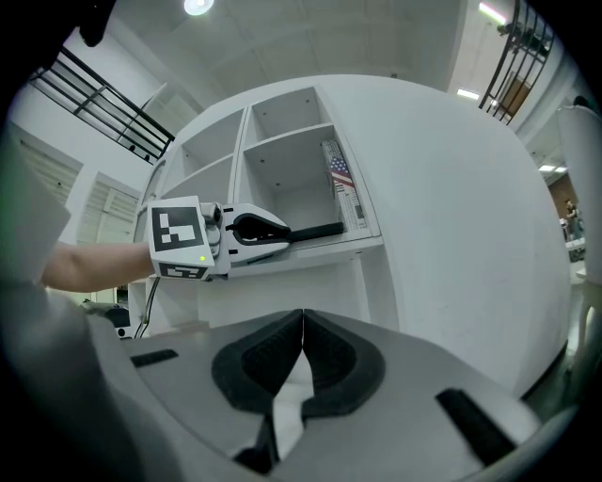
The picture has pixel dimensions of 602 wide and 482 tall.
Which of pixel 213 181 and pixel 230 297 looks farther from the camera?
pixel 230 297

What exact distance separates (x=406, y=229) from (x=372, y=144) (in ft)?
1.265

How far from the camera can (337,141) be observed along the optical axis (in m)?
0.309

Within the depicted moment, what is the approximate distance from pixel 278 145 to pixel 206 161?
1.921ft

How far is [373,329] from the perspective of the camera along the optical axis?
0.235 ft

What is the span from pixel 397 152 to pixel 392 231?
34.8 centimetres

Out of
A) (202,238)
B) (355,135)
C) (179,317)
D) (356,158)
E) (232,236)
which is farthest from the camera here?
(355,135)

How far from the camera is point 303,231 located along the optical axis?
23.8 centimetres

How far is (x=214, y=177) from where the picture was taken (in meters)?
0.419

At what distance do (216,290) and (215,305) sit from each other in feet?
0.228

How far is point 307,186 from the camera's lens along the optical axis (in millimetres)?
542

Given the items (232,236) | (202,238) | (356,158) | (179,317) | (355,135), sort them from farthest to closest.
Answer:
(355,135)
(179,317)
(356,158)
(232,236)
(202,238)

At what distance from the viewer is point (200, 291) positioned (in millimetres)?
576

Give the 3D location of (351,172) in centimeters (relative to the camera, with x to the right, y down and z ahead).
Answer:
(10.0, -14.2, 27.2)

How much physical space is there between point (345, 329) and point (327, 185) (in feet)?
1.709

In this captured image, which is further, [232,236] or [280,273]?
[280,273]

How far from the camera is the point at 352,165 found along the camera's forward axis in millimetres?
263

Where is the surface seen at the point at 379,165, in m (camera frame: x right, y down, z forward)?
(0.297, -0.294, 0.477)

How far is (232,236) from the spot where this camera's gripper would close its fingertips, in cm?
13.7

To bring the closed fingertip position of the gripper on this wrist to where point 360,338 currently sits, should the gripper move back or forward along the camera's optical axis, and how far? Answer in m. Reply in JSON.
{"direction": "back", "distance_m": 0.045}

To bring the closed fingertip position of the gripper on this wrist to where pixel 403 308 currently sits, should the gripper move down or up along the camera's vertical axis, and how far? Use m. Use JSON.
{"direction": "down", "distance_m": 0.054}

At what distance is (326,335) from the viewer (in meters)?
0.076

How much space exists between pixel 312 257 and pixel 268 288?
13.35 inches

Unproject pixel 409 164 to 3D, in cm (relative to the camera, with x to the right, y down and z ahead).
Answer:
(42.4, -30.5, 44.8)

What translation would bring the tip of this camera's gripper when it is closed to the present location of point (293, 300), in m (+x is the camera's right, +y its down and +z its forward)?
(-0.030, 0.164, 0.381)

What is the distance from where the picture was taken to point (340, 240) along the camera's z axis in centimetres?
23.4

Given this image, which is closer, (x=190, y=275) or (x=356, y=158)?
(x=190, y=275)
